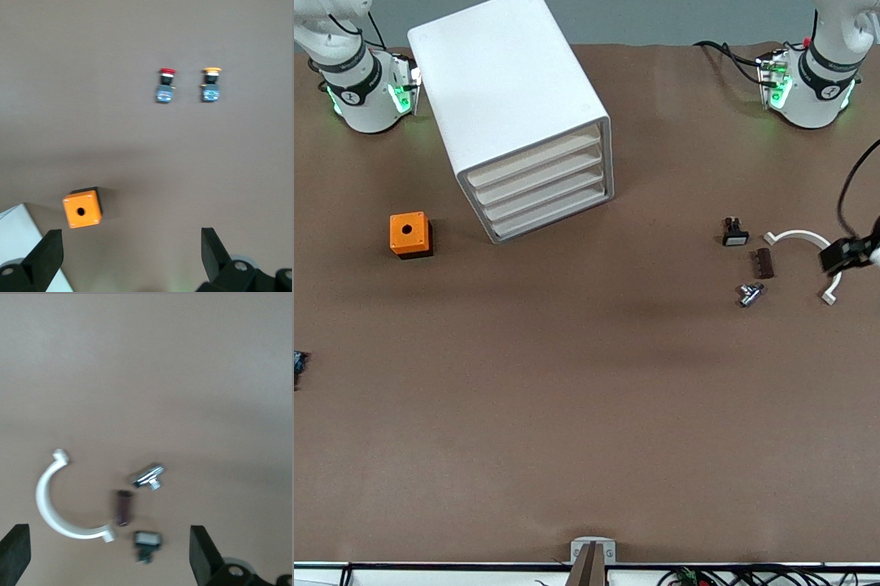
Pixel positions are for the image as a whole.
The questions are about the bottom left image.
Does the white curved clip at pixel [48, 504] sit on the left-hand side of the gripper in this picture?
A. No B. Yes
B
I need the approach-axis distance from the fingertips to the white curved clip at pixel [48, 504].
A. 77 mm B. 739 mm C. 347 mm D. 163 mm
C
